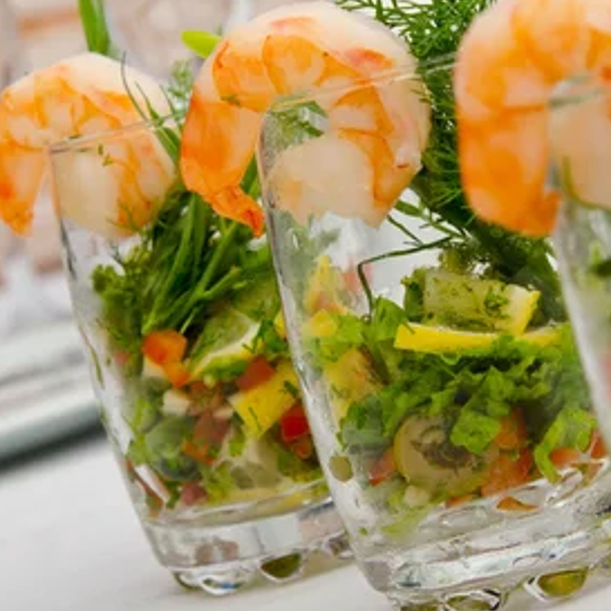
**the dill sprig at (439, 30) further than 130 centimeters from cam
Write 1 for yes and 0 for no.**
0

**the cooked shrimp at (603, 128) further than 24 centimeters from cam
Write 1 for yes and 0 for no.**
1

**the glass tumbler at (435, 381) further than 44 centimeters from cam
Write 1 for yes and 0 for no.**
1

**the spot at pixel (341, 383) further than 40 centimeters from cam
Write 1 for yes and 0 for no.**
1

